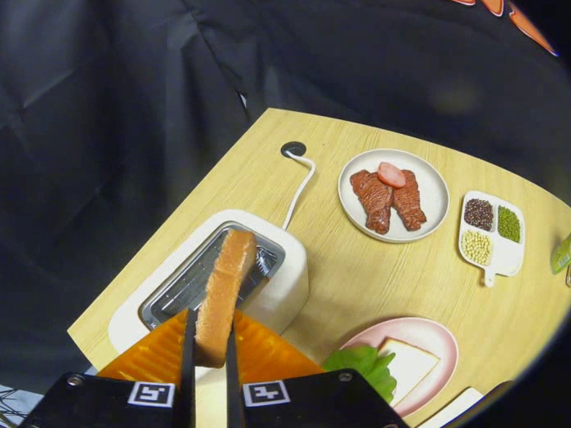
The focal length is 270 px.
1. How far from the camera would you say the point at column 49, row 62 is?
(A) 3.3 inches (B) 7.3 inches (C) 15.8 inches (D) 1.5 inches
(C)
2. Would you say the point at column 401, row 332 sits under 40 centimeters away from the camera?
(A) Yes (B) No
(A)
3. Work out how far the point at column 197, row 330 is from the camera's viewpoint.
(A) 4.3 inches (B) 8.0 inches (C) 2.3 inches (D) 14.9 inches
(A)
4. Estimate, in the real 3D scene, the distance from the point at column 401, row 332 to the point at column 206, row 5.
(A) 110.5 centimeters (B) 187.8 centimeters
(A)
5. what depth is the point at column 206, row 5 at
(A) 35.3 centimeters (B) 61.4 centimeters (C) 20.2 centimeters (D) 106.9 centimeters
(B)
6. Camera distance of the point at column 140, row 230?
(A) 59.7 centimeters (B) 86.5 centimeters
(B)
